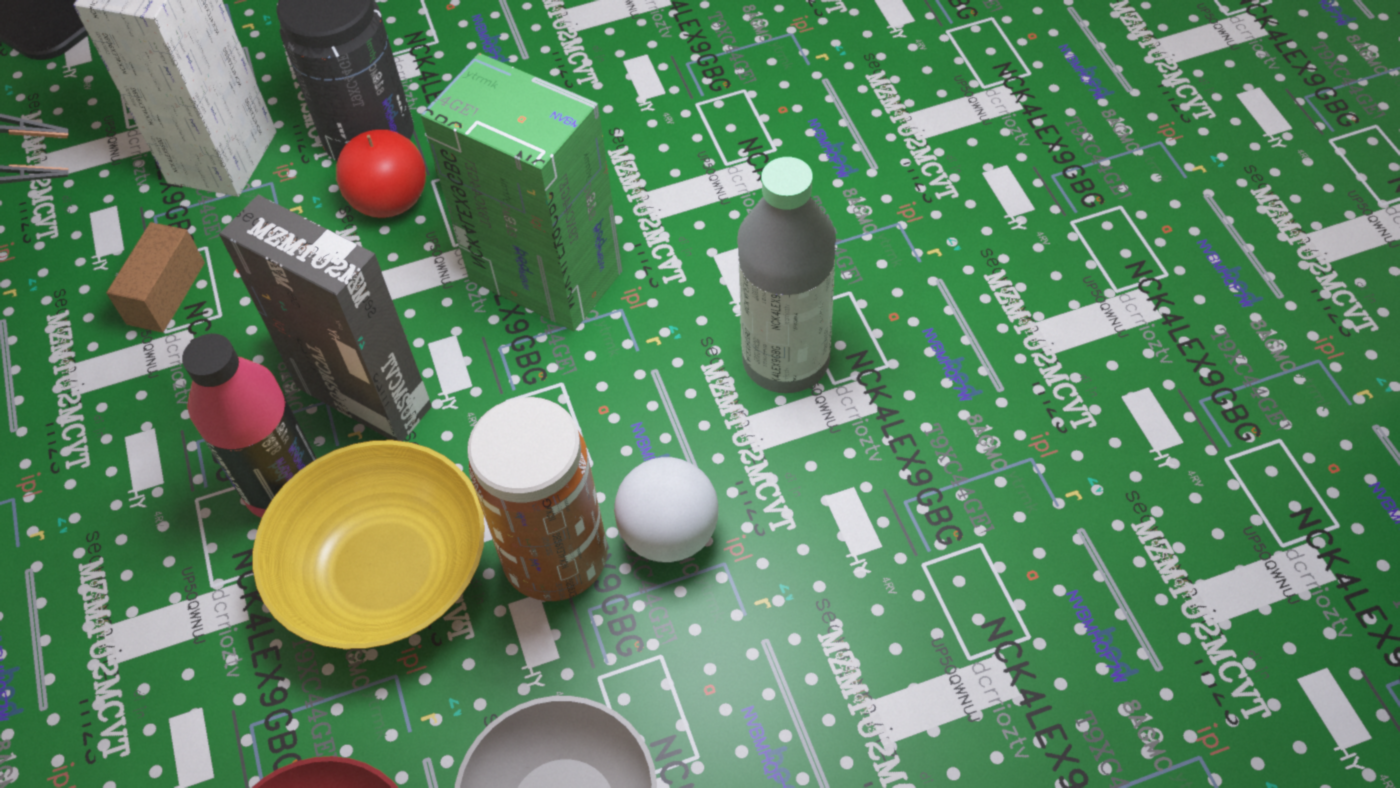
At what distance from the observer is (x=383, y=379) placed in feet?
3.109

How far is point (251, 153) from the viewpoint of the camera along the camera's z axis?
1.141 metres

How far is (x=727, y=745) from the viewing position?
2.877ft

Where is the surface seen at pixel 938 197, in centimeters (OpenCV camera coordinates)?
(18.1, -14.9, 110.3)

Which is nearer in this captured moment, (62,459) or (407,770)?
(407,770)

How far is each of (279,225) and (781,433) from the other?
1.166 feet

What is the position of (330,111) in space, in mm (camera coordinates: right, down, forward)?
(-277, -212, 1091)

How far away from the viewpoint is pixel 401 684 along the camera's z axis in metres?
0.908

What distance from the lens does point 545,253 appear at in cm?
98.3

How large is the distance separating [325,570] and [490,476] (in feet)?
0.635

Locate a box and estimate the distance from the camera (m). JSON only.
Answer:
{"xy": [184, 87], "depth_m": 1.037}

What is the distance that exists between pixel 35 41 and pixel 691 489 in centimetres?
73.8

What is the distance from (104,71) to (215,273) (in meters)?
0.257

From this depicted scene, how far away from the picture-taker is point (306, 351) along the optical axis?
3.163 ft

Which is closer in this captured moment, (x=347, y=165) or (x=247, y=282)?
(x=247, y=282)

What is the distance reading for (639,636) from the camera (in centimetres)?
91.8

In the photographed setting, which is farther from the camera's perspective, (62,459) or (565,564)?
(62,459)

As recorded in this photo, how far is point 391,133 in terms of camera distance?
109.0 centimetres
